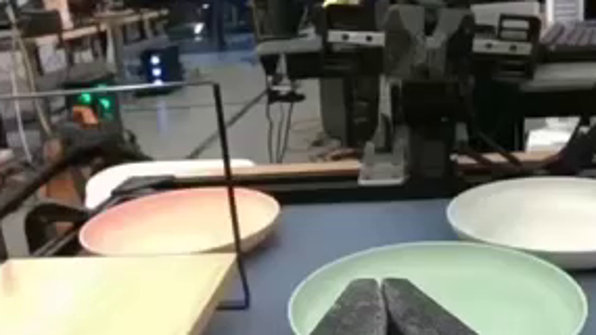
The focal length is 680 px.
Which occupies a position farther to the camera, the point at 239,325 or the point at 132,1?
the point at 132,1

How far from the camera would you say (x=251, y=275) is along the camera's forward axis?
592 mm

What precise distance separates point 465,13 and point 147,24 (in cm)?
450.9

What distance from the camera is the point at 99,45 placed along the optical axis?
15.783ft

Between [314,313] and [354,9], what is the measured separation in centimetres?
28.2

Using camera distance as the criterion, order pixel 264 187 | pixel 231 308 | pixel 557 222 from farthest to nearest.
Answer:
pixel 264 187 → pixel 557 222 → pixel 231 308

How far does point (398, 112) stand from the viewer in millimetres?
752

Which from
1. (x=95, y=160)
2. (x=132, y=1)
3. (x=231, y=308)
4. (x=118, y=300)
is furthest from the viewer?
(x=132, y=1)

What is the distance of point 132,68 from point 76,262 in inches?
174.12

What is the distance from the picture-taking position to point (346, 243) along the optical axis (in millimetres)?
641

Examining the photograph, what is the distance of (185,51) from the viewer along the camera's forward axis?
4821 mm

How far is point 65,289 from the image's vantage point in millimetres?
492

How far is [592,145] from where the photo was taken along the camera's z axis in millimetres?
717

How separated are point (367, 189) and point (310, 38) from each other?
1.497 ft

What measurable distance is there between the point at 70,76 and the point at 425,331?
15.019 ft

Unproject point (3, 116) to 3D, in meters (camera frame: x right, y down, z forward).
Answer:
(-1.617, -0.278, 3.808)

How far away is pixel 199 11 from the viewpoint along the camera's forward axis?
4.815 metres

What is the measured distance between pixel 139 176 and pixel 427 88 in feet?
1.269

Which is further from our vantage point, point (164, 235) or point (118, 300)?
point (164, 235)

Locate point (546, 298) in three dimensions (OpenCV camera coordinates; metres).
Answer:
(0.174, 0.091, 0.462)

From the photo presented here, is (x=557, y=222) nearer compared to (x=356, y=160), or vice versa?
(x=557, y=222)

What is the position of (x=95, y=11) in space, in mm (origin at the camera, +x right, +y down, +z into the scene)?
(-1381, -1061, 4738)

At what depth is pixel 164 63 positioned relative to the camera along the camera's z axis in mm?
4772
